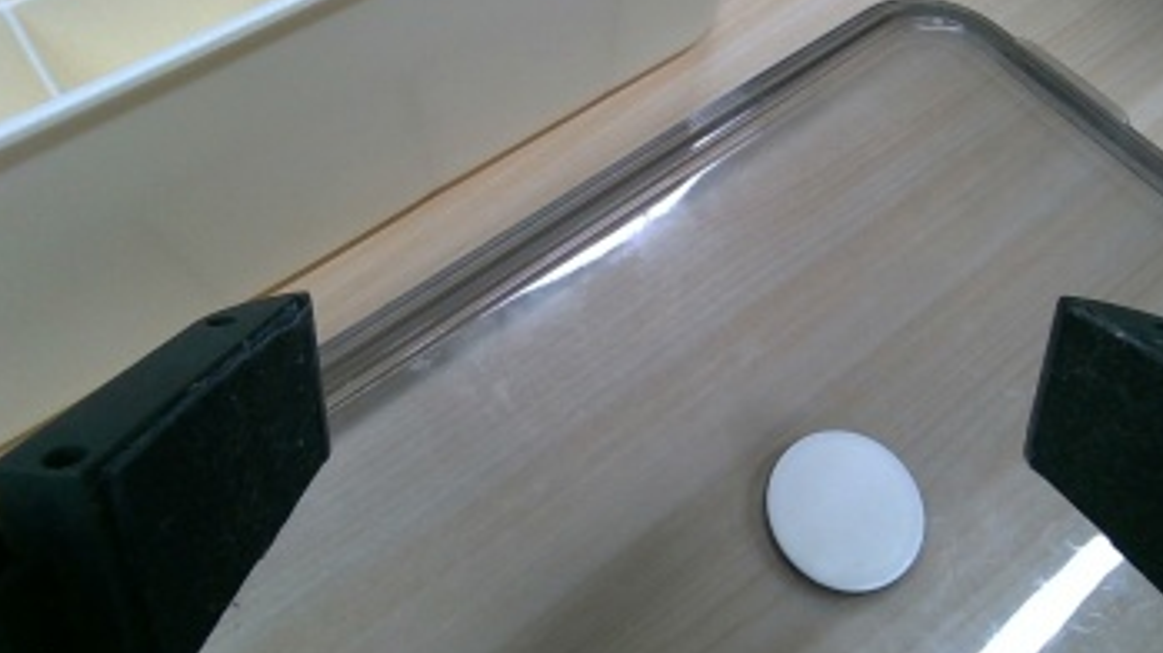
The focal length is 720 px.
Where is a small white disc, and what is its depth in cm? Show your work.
Position in the image: (844, 511)
Edge pixels: (784, 451), (904, 571)
Size in the image = sqrt((904 - 784)^2 + (571 - 451)^2) = 170 px
Actual size: about 3.5 cm
Depth = focal length * actual size / size in the image = 720 * 3.5 / 170 = 14.8 cm
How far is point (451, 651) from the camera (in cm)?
14.7
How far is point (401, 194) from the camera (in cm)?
18.0
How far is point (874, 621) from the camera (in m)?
0.153
